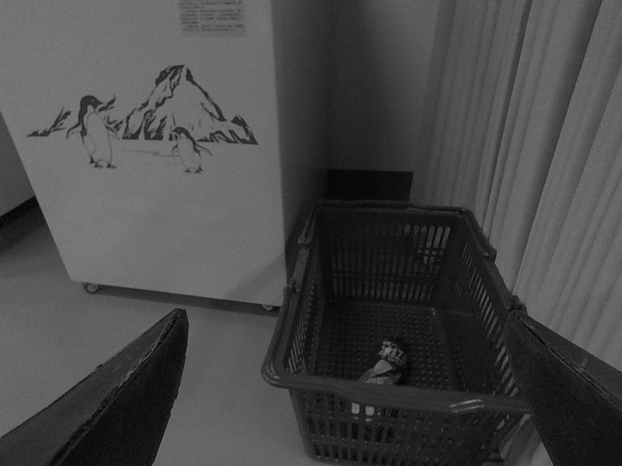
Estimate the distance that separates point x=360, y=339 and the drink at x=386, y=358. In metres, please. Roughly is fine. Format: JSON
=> {"estimate_m": 0.11}
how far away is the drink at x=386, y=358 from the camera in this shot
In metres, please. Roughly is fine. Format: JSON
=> {"estimate_m": 0.67}
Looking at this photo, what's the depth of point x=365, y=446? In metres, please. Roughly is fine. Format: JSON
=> {"estimate_m": 0.54}
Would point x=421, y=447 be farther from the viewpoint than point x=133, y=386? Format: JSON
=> {"estimate": true}
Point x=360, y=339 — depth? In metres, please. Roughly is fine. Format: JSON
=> {"estimate_m": 0.77}
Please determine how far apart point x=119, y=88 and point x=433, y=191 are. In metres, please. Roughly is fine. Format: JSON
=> {"estimate_m": 0.76}
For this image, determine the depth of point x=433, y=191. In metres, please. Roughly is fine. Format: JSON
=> {"estimate_m": 1.02}
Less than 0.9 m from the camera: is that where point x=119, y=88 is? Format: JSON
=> {"estimate": true}
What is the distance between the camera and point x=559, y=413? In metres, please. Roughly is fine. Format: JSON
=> {"estimate_m": 0.08}
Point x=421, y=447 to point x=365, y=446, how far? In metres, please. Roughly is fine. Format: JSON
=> {"estimate_m": 0.08}
